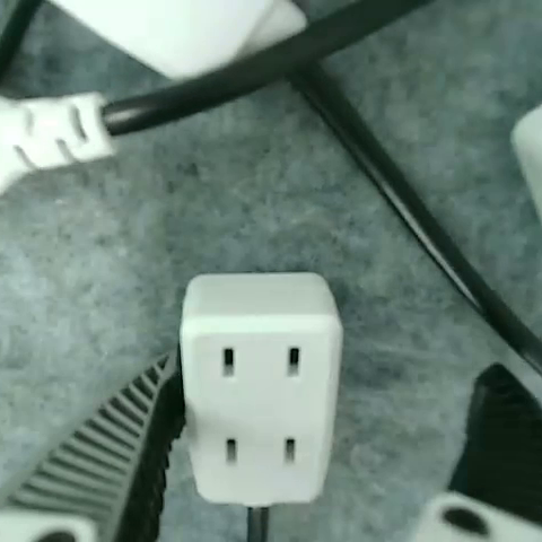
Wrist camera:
1. What would the white plastic plug at (261,333) measure tip to tip?
5.0 cm
2. Could you tell me the width of the white plastic plug at (261,333)?
2.9 cm
3. what depth is the white plastic plug at (261,333) at
9.2 cm
